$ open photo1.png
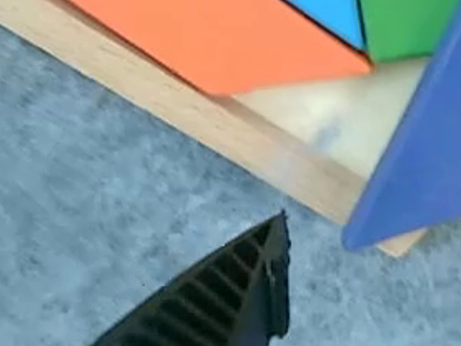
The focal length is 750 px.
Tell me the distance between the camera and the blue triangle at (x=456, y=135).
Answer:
The camera is 14.5 centimetres from the blue triangle at (x=456, y=135).
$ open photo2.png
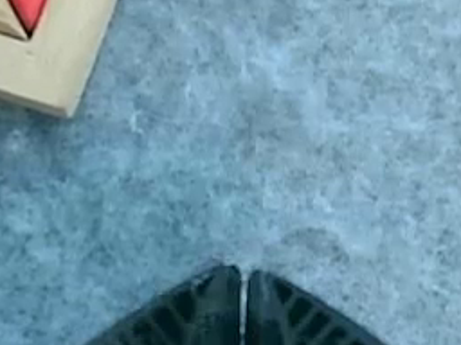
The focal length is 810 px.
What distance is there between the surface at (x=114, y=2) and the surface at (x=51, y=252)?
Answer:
It's about 4.4 centimetres.
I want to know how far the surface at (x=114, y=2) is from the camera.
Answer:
14.3 centimetres from the camera.
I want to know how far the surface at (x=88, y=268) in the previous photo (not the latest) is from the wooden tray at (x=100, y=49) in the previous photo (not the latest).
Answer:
My estimate is 5.9 centimetres.
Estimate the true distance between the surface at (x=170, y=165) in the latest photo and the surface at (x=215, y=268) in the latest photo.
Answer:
My estimate is 2.0 centimetres.
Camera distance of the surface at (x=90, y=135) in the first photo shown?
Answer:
Maybe 17.5 centimetres.
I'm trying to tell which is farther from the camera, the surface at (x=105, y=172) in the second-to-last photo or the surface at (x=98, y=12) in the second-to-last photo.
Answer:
I think the surface at (x=105, y=172) in the second-to-last photo.
